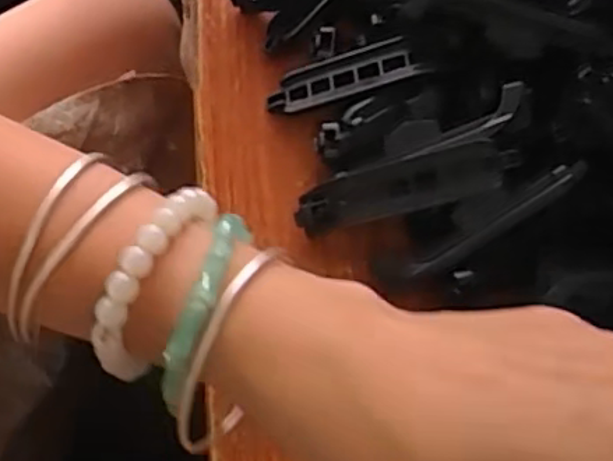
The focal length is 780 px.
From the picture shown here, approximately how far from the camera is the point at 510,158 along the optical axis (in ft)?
0.86

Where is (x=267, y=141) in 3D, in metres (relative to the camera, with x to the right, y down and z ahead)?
(-0.015, -0.034, 0.299)

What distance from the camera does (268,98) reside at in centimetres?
30.2

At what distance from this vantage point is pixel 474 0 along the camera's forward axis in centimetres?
27.7

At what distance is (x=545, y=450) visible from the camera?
17.7 cm

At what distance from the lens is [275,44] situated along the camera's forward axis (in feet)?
1.02

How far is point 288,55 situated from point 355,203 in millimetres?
73

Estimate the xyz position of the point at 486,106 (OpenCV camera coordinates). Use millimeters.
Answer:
(62, -43, 276)

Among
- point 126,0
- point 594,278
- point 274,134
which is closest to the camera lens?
point 594,278

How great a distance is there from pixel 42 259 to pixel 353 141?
12.1 centimetres

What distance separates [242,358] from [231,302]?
1.5 centimetres

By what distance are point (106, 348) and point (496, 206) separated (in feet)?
0.45

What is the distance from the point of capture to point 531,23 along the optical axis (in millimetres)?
278

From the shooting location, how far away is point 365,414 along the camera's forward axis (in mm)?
181

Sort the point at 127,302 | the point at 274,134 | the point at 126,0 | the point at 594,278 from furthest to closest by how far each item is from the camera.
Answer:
the point at 126,0 > the point at 274,134 > the point at 594,278 > the point at 127,302

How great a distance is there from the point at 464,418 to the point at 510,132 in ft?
0.41

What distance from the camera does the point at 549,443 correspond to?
178 millimetres

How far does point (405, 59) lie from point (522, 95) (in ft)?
0.14

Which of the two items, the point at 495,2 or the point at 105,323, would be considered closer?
the point at 105,323

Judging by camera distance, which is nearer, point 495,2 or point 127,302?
point 127,302

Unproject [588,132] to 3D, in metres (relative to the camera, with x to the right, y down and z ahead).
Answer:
(0.095, -0.033, 0.269)

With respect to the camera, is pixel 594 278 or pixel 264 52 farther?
pixel 264 52

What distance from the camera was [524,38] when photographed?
27.8 cm
